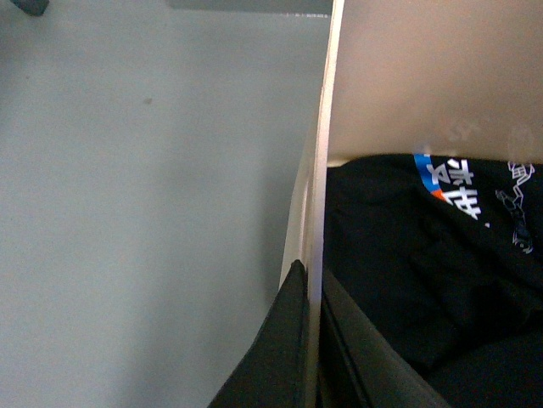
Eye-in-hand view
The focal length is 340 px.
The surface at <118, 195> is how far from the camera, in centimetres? 46.2 centimetres.
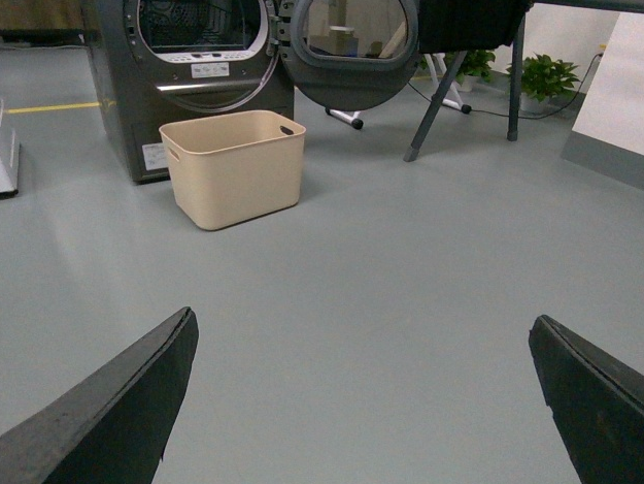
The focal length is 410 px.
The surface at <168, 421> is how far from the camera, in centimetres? 8.8 centimetres.
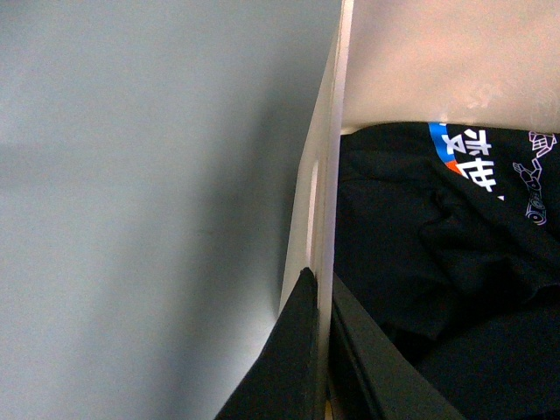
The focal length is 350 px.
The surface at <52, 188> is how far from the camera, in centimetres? 35.2 centimetres.
